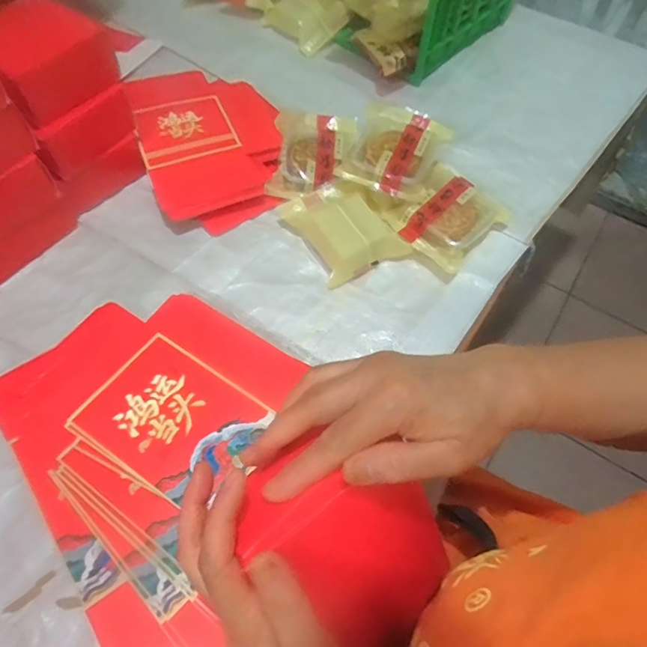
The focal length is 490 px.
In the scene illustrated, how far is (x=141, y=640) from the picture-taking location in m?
0.381

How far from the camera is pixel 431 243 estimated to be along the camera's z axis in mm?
574

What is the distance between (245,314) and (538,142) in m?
0.480

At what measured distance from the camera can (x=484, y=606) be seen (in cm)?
24.4

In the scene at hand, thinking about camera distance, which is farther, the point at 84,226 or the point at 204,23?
the point at 204,23

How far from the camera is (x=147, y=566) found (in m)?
0.404

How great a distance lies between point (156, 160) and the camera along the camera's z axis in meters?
0.592

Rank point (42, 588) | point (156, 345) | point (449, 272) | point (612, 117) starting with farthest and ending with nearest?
point (612, 117) > point (449, 272) > point (156, 345) > point (42, 588)

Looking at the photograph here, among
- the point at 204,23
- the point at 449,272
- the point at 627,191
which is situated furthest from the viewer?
the point at 627,191

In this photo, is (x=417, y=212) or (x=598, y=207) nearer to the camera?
(x=417, y=212)

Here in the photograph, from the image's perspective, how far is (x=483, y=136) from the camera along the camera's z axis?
0.694 meters

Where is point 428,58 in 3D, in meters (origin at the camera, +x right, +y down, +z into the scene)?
(0.154, -0.388, 0.724)

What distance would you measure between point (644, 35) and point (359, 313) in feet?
3.662

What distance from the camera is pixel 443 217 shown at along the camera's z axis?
22.87 inches

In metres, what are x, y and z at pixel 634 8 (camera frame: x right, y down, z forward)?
(0.671, -0.680, 1.068)

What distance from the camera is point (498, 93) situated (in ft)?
2.454

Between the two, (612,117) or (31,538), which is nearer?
(31,538)

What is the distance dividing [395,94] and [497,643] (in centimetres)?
71.0

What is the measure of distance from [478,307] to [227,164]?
1.128ft

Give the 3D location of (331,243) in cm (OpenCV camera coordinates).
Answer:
(0.9, -9.0, 55.7)

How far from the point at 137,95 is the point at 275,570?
0.616 meters

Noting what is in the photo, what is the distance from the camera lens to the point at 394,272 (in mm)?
575

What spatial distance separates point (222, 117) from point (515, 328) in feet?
3.087
